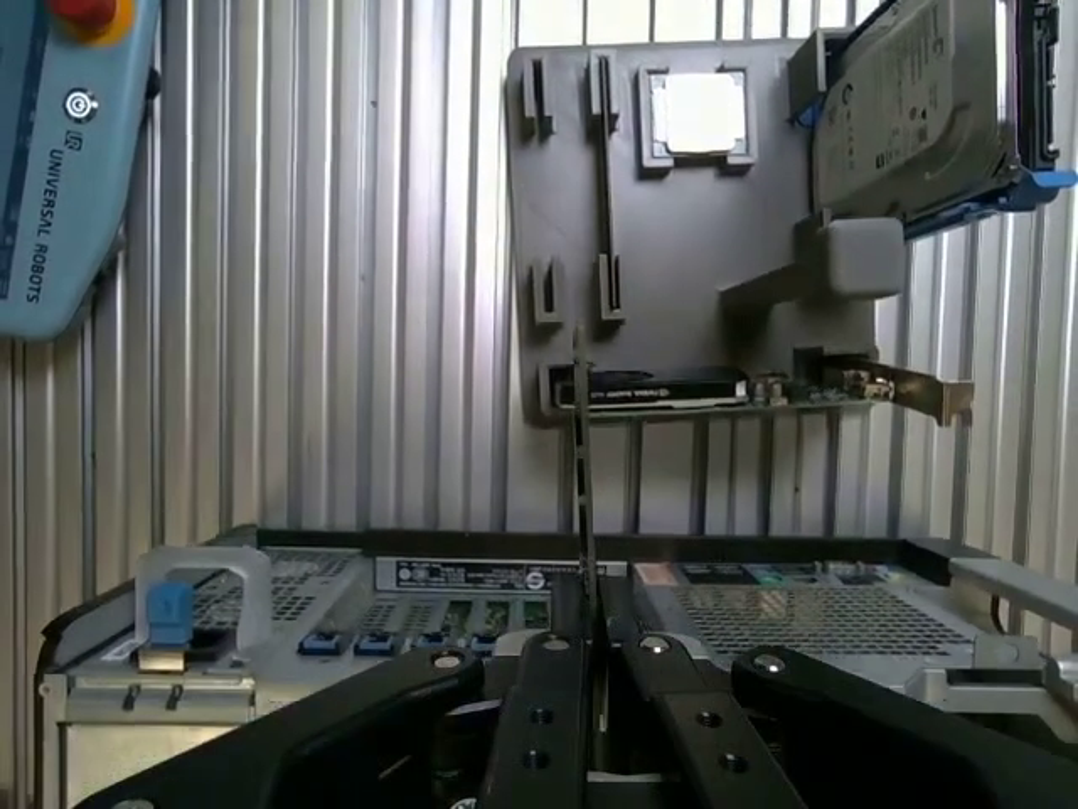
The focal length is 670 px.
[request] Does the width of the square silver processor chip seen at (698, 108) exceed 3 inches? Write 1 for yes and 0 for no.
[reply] 0
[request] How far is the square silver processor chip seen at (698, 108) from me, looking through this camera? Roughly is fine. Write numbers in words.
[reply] Fourteen inches.
